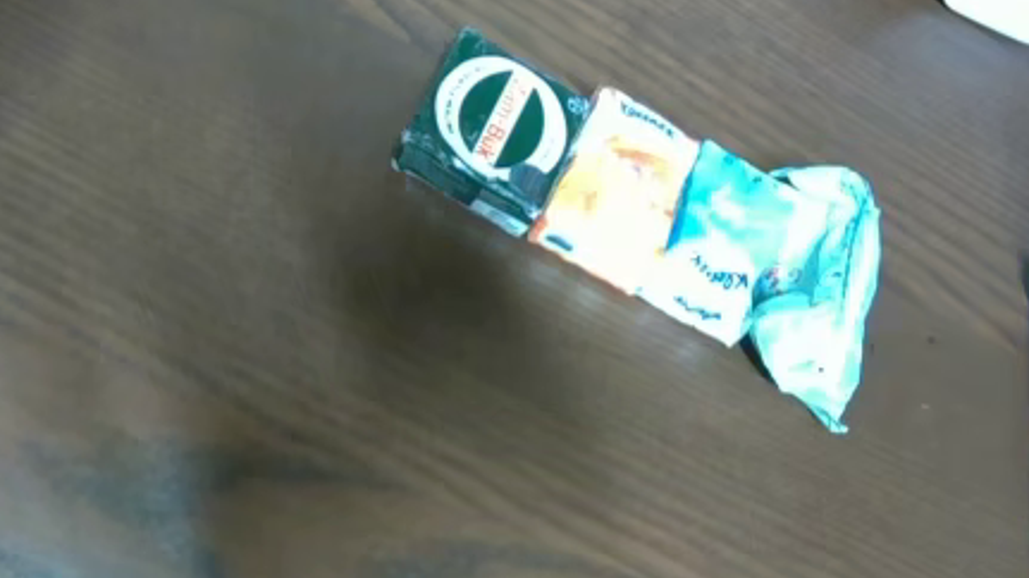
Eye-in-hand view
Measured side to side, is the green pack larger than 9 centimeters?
Nope

